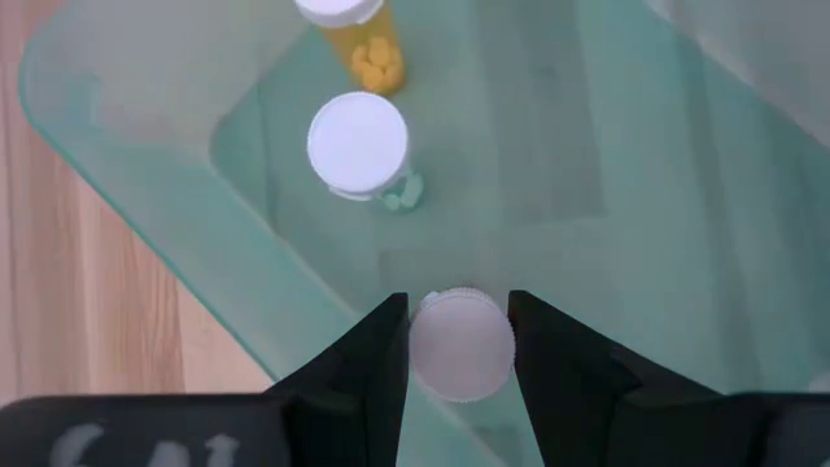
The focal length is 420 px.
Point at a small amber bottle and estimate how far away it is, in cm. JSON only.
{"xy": [355, 21], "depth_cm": 11.4}
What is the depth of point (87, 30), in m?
0.192
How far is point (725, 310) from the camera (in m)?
0.152
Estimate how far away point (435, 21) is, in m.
0.171
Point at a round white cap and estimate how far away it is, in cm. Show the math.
Position in the image: (358, 135)
Edges: (321, 178), (396, 109)
Apparent size = sqrt((396 - 321)**2 + (178 - 109)**2) = 102 px
Actual size ~ 2.6 cm
Distance = focal length * actual size / apparent size = 420 * 2.6 / 102 = 10.7 cm
